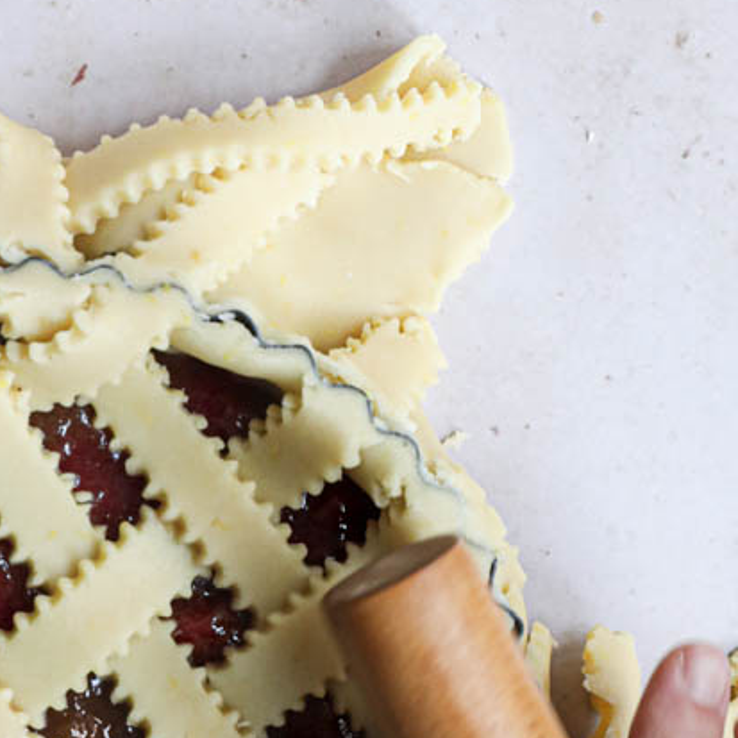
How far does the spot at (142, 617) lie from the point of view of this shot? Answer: 58.6 cm
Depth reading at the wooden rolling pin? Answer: 54.1 cm
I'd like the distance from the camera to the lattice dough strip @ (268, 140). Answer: 60.6 cm
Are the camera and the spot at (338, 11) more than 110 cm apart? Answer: no
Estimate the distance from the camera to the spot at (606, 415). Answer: 64.7 cm
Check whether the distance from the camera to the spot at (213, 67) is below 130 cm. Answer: yes
